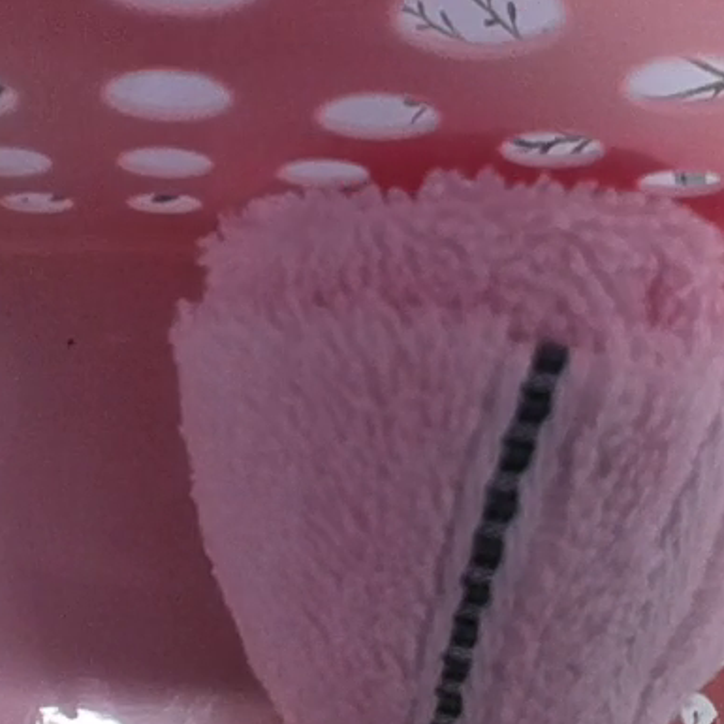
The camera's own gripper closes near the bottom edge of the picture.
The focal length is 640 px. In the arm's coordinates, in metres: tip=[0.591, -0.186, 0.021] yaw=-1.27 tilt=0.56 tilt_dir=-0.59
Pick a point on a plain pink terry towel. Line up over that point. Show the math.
Plain pink terry towel: at (508, 429)
Going straight down, the gripper lands at: (421, 673)
Offset right in the picture ≈ -0.015 m (as if seen from straight overhead; perspective puts the point's pixel right of the landing spot)
Offset up in the picture ≈ 0.054 m
Picture right, in the arm's axes = (cos(yaw), sin(yaw)) = (cos(-1.27), sin(-1.27)) = (0.296, -0.955)
Picture up, in the arm's axes = (-sin(yaw), cos(yaw)) = (0.955, 0.296)
Move = offset right × picture right + offset up × picture up = -0.015 × (0.296, -0.955) + 0.054 × (0.955, 0.296) = (0.047, 0.030) m
Goal = tip + move = (0.591, -0.186) + (0.047, 0.030) = (0.638, -0.156) m
Length of the move = √(0.047² + 0.030²) = 0.056 m
Lined up before moving (within 0.02 m)? 0.056 ≥ 0.02, so no
